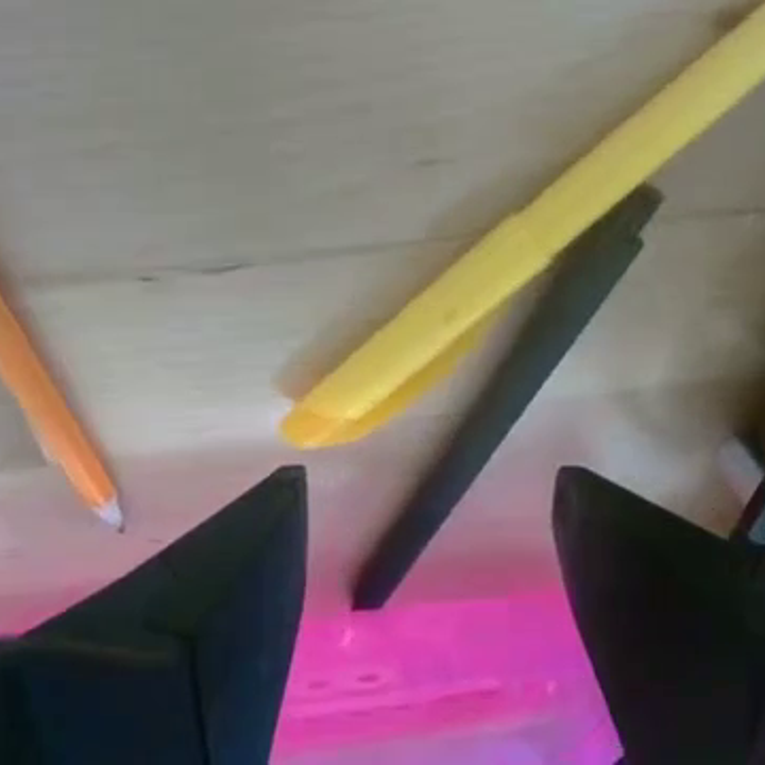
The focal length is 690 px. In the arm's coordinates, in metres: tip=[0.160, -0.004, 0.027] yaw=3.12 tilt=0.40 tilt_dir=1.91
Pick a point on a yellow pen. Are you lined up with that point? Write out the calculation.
Yellow pen: pixel (411, 353)
Going straight down, the gripper lands at: (395, 354)
Offset right in the picture ≈ 0.003 m
Offset up in the picture ≈ 0.000 m
Picture right, in the arm's axes = (cos(yaw), sin(yaw)) = (cos(3.12), sin(3.12)) = (-1.000, 0.022)
Picture up, in the arm's axes = (-sin(yaw), cos(yaw)) = (-0.022, -1.000)
Move = offset right × picture right + offset up × picture up = 0.003 × (-1.000, 0.022) + 0.000 × (-0.022, -1.000) = (-0.003, 0.000) m
New position = tip + move = (0.160, -0.004) + (-0.003, 0.000) = (0.157, -0.004) m
Distance to move = √((-0.003)² + 0.000²) = 0.003 m
Lined up (within 0.02 m)? 0.003 < 0.02, so yes
